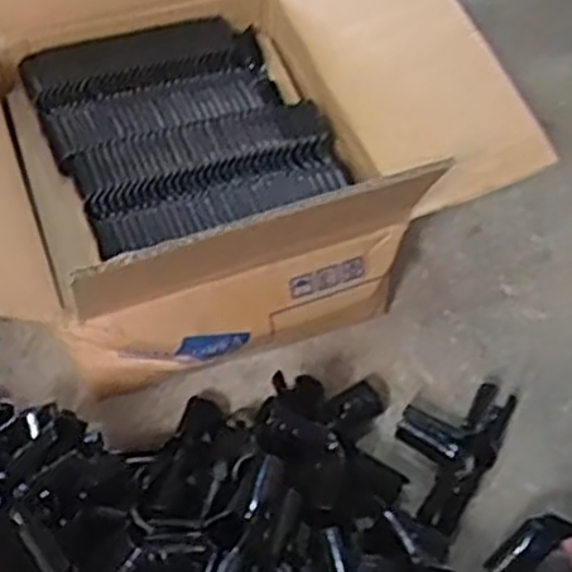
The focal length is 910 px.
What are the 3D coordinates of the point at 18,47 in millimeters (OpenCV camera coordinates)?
(-237, -211, 806)

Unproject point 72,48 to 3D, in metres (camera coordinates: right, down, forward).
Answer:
(-0.192, -0.213, 0.819)

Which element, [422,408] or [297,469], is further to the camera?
[422,408]

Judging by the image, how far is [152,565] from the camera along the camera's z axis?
60.2 centimetres

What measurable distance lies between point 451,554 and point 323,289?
22.8 cm

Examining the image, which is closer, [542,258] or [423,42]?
[423,42]

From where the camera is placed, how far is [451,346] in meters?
0.807

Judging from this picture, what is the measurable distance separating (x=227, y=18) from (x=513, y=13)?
1.191 ft

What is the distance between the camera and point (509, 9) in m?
1.050

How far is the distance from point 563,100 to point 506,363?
345mm

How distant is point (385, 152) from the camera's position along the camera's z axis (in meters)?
0.743

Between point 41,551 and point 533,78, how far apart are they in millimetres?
750

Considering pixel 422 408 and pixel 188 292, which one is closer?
pixel 188 292

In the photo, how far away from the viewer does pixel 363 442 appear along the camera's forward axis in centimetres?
72.8

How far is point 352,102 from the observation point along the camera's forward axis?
30.45 inches

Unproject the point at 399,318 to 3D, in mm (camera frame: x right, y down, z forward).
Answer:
(101, 29, 814)

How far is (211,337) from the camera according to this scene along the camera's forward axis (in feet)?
2.304

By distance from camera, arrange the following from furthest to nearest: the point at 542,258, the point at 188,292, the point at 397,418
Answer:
the point at 542,258 > the point at 397,418 > the point at 188,292

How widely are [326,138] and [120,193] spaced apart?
0.608 feet

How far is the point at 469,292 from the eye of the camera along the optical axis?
0.846m

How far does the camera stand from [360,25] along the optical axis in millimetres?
795

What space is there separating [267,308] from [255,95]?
0.726 ft

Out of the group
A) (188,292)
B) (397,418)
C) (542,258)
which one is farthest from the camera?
(542,258)
